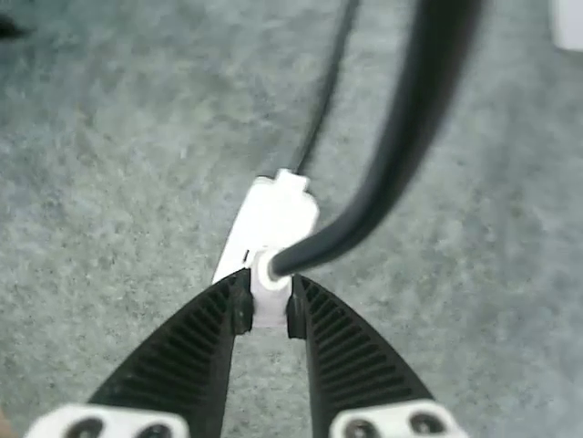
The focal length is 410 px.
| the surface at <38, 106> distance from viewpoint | 6.1 in. |
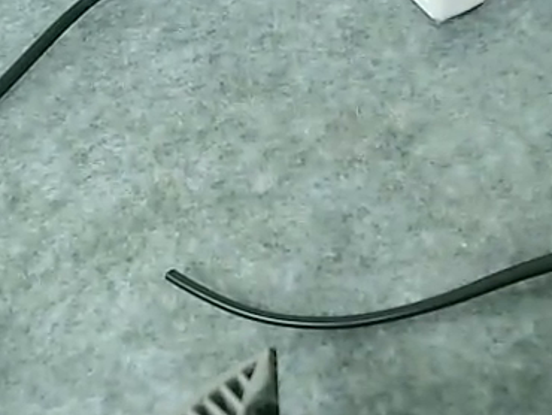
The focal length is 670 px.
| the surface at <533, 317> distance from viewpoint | 6.4 in. |
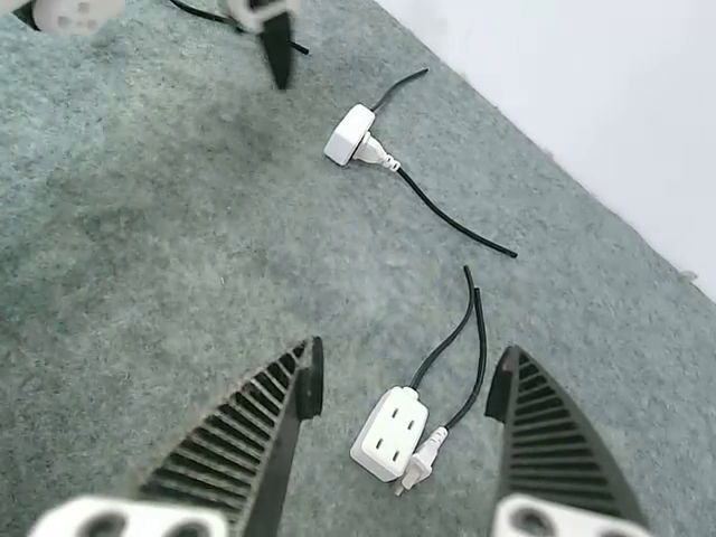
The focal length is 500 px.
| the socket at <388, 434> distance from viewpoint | 11.5 in. |
